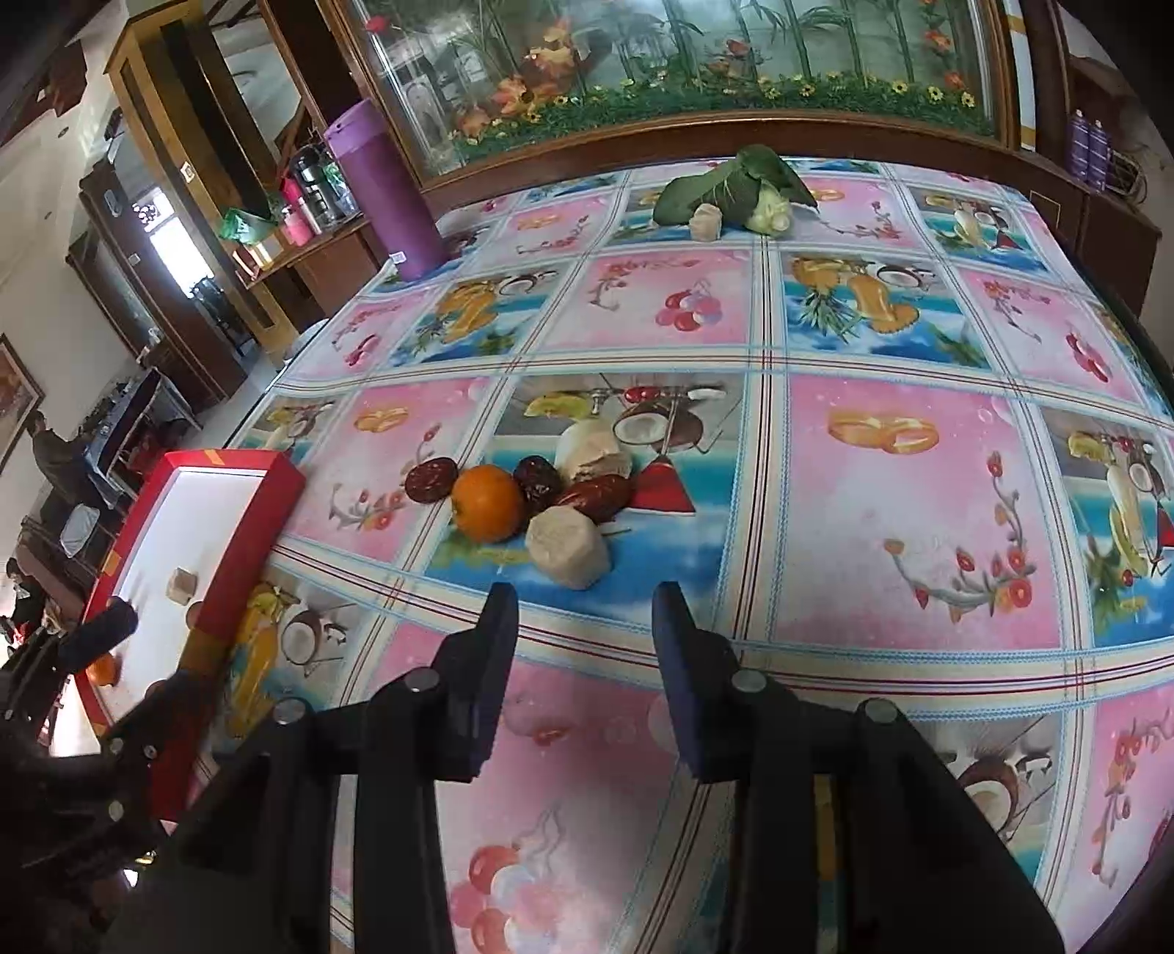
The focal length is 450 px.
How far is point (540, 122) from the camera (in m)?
0.97
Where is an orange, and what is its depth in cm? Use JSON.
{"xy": [486, 498], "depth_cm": 16.9}
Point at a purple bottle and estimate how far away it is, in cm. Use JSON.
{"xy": [385, 190], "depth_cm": 36.3}
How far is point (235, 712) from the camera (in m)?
0.17
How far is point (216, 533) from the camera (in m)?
0.25
